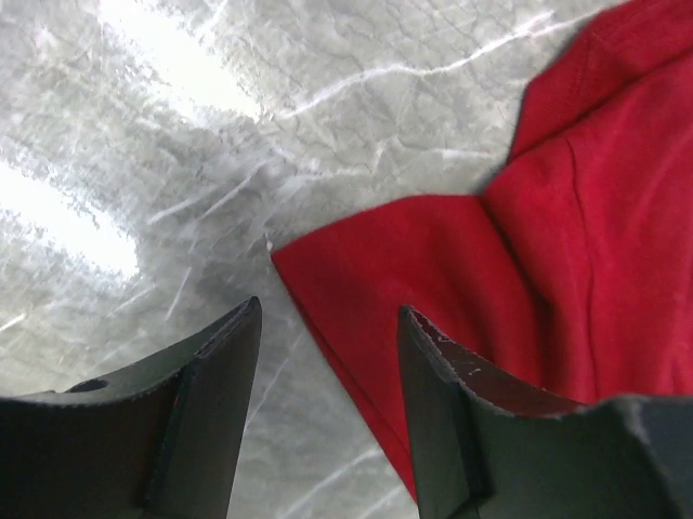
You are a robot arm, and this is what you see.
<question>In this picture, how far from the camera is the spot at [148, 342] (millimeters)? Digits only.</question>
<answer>145</answer>
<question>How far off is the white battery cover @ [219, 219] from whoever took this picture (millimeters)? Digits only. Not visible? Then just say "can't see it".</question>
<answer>can't see it</answer>
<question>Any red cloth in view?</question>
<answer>Yes</answer>
